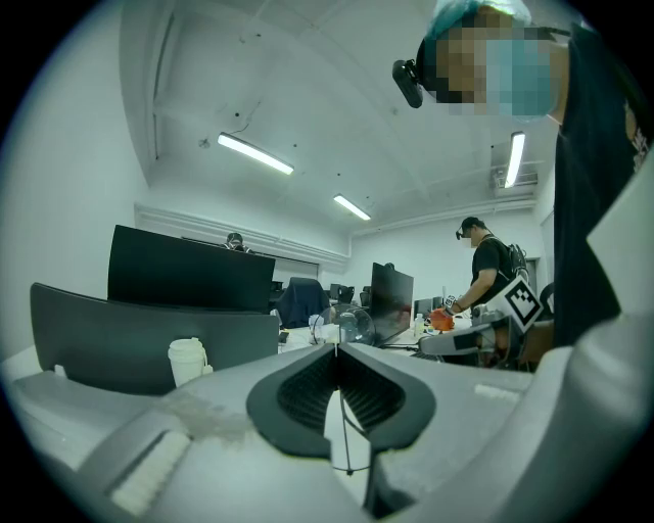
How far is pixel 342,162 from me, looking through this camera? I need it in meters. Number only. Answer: 2.56
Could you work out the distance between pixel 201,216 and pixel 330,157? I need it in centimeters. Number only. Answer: 251
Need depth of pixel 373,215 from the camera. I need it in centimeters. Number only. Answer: 418
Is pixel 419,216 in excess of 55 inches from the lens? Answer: Yep.
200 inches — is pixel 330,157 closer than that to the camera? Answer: Yep.
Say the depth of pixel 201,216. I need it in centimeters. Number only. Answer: 217
